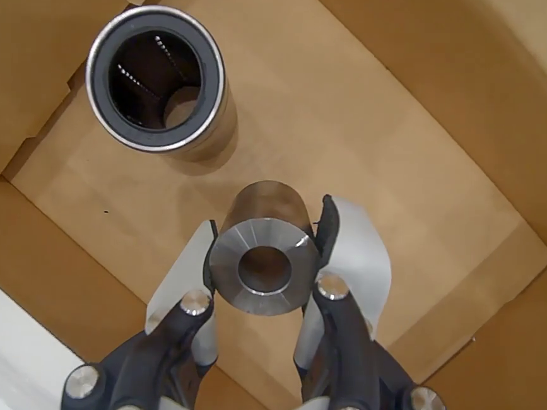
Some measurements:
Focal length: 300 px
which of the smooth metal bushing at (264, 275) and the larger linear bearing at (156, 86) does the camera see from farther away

The larger linear bearing.

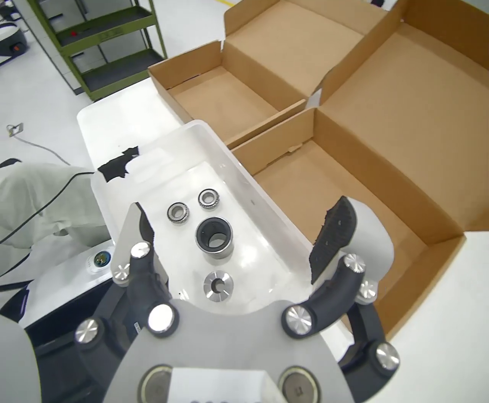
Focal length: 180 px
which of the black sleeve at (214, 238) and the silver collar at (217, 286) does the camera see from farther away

The black sleeve.

